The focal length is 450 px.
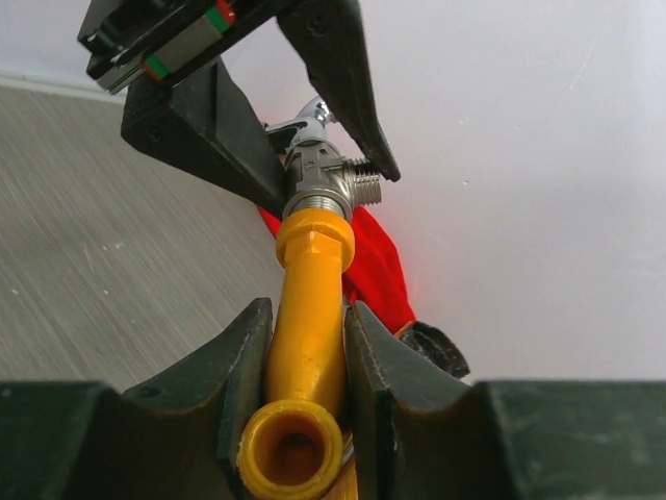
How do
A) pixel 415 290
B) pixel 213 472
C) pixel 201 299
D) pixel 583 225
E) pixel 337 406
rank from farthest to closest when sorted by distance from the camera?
pixel 415 290 → pixel 583 225 → pixel 201 299 → pixel 337 406 → pixel 213 472

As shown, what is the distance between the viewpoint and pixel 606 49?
0.58m

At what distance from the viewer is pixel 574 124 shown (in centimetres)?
60.9

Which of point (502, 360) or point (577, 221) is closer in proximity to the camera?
point (577, 221)

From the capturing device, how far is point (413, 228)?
71.3cm

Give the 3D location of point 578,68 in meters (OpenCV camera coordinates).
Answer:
(0.319, -0.237, 0.598)

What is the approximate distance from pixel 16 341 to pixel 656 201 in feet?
2.33

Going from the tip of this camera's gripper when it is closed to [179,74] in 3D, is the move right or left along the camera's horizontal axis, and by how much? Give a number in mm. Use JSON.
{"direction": "left", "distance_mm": 36}

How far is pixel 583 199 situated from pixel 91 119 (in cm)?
65.6

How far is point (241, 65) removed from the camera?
0.79m

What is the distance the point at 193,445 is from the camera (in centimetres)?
5.5

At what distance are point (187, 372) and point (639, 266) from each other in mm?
676

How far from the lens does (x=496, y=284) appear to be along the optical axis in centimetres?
67.8

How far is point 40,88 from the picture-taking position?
0.54 meters

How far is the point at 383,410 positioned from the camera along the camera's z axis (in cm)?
6.8

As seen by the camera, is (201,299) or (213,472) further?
(201,299)

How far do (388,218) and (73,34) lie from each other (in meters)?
0.53

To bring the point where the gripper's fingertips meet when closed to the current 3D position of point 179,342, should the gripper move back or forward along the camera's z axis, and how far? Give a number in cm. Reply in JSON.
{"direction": "forward", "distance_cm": 26.7}

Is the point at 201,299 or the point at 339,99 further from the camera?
the point at 201,299

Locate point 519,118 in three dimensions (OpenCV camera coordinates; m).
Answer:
(0.258, -0.182, 0.632)

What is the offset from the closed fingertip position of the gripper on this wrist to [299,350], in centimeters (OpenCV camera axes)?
(0.0, 0.6, -3.5)

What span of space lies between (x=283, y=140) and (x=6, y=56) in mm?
568

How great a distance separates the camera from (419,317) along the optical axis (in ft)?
2.40

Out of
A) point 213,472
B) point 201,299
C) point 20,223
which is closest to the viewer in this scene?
point 213,472

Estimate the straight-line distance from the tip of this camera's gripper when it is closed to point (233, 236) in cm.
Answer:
46.8

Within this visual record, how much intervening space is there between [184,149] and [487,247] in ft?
1.95

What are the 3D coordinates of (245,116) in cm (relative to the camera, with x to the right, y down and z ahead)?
(-3.5, -5.4, 18.0)
